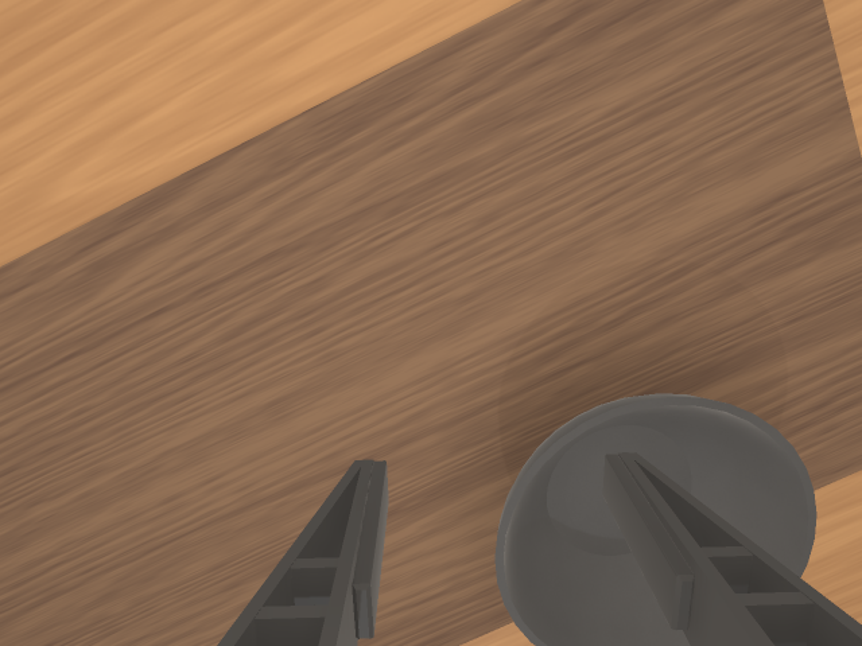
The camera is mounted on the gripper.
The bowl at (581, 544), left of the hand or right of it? right
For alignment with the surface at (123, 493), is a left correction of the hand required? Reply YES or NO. YES
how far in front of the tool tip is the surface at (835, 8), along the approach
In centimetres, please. about 13.2cm
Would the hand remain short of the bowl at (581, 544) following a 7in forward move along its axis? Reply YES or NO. NO
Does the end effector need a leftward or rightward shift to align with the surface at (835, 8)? right
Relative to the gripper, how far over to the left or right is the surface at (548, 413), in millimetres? right by 37mm
